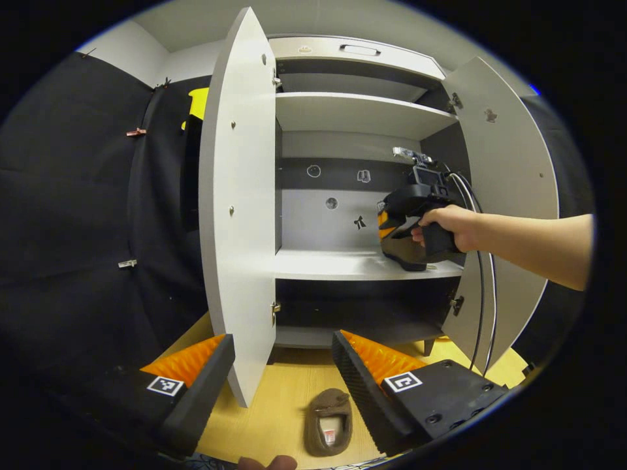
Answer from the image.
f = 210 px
Query: Pixel (x=212, y=185) or pixel (x=377, y=166): which one is farther away from the camera?
Result: pixel (x=377, y=166)
Query: Compute the depth of pixel (x=275, y=267) in camera coordinates. (Unit: centimeters) Leave out the unit.
Result: 44.7
Query: Does the camera see pixel (x=134, y=198) at a greater distance than pixel (x=245, y=157)?
Result: yes
Query: Is pixel (x=268, y=98) farther from the camera than pixel (x=393, y=162), or is it the other way around?
Result: pixel (x=393, y=162)
Query: What's the straight distance from pixel (x=268, y=98) over to pixel (x=275, y=267)? (Unit: centimeters) Leave out the unit.
Result: 40.1
